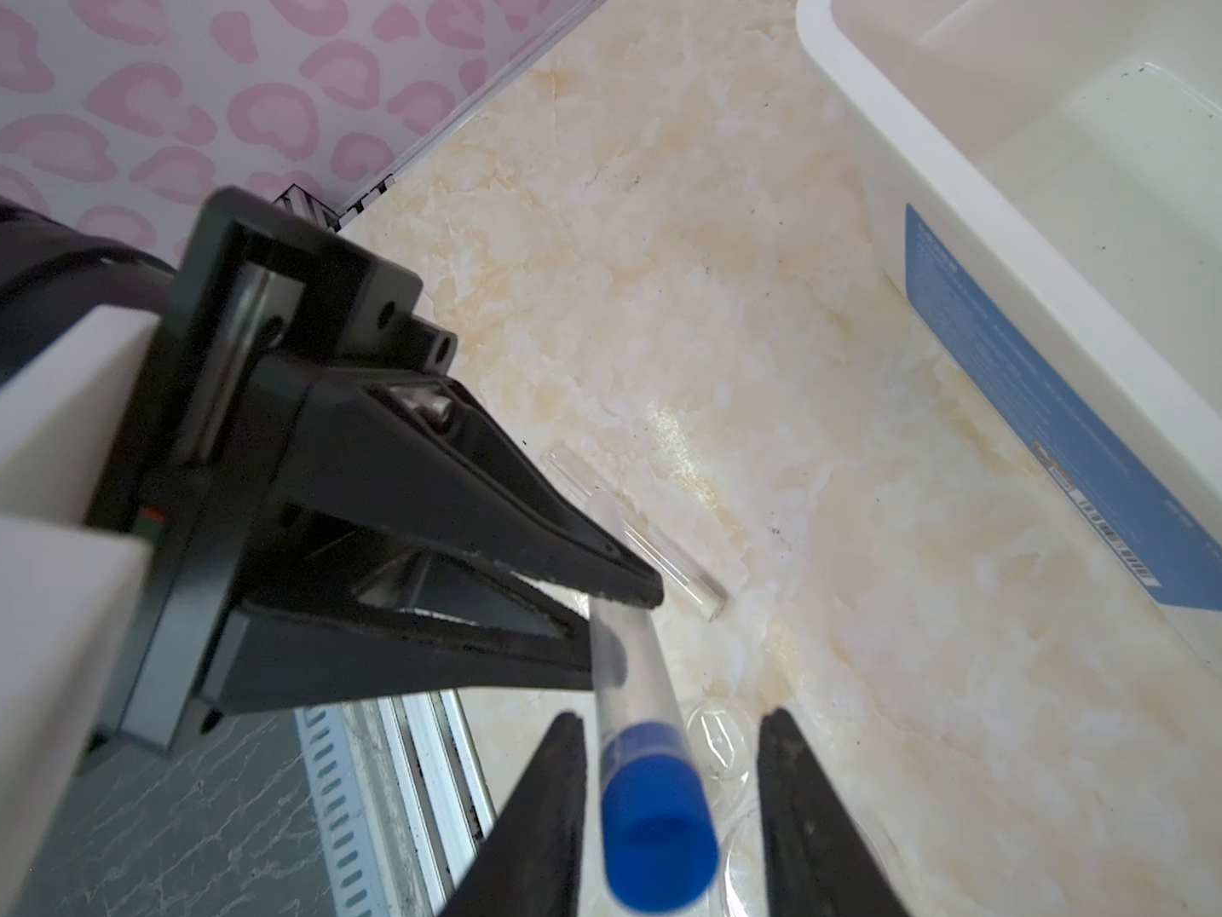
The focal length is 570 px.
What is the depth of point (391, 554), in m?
0.14
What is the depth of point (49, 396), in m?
0.07
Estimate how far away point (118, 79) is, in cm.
44.9
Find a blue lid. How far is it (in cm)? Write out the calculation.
Position in the image: (661, 854)
Edge pixels: (603, 845), (711, 823)
Size in pixels = sqrt((711 - 603)^2 + (845 - 823)^2) = 110 px
True size ≈ 1.4 cm
Distance = focal length * true size / size in pixels = 570 * 1.4 / 110 = 7.3 cm
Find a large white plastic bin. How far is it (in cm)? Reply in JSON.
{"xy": [1167, 105], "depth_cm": 32.2}
